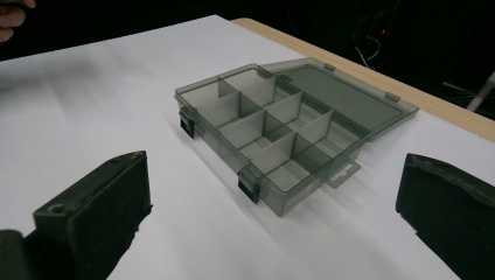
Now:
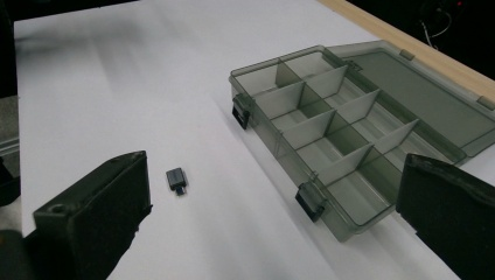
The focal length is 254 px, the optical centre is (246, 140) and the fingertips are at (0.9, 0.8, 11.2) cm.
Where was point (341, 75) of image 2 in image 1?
[273, 85]
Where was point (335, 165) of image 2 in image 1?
[266, 151]
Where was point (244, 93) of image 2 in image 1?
[188, 106]
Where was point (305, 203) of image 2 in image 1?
[244, 186]
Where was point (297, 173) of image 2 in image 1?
[237, 164]
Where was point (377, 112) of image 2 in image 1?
[306, 112]
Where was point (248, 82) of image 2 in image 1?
[192, 98]
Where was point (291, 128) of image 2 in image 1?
[228, 128]
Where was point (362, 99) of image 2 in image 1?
[288, 100]
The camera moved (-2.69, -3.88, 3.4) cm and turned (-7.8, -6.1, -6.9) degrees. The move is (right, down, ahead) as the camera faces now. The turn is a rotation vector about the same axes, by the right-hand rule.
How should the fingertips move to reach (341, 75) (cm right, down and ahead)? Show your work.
Match in image 1: (273, 85)
Lens distortion: small
Corrected for the turn = (273, 85) rotated by (7.8, 6.1, 6.9) degrees = (311, 52)
Parallax in x = 311 − 341 = -30 px
Pixels from centre = 311 − 246 = 65 px
Depth = (focal length × move right − pixels from centre × move ahead) ÷ parallax = (254 × (-2.69) − 65 × 3.4) ÷ (-30) = (-683.26 − 221) ÷ (-30) = -904.26 ÷ (-30) = 30.1 cm
Right of the camera = (x − centre x) × depth ÷ focal length = (341 − 246) × 30.1 ÷ 254 = 11.3 cm
Down from the camera = (y − centre y) × depth ÷ focal length = (75 − 140) × 30.1 ÷ 254 = -7.7 cm
From the fingertips = (right, down, depth) − fingertips = (11.3, -7.7, 30.1) − (0.9, 0.8, 11.2) = (10.4, -8.5, 18.9) cm
Between the fingers? no
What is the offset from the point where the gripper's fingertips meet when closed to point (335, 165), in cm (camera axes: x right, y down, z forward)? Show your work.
Match in image 1: (266, 151)
Lens distortion: small
Corrected for the turn = (266, 151) rotated by (7.8, 6.1, 6.9) degrees = (294, 120)
Parallax in y = 120 − 165 = -45 px
Pixels from centre = 120 − 140 = -20 px
Depth = (focal length × move down − pixels from centre × move ahead) ÷ parallax = (254 × (-3.88) − (-20) × 3.4) ÷ (-45) = (-985.52 − (-68)) ÷ (-45) = -917.52 ÷ (-45) = 20.4 cm
Right of the camera = (x − centre x) × depth ÷ focal length = (335 − 246) × 20.4 ÷ 254 = 7.1 cm
Down from the camera = (y − centre y) × depth ÷ focal length = (165 − 140) × 20.4 ÷ 254 = 2.0 cm
From the fingertips = (right, down, depth) − fingertips = (7.1, 2.0, 20.4) − (0.9, 0.8, 11.2) = (6.2, 1.2, 9.2) cm
Between the fingers? no
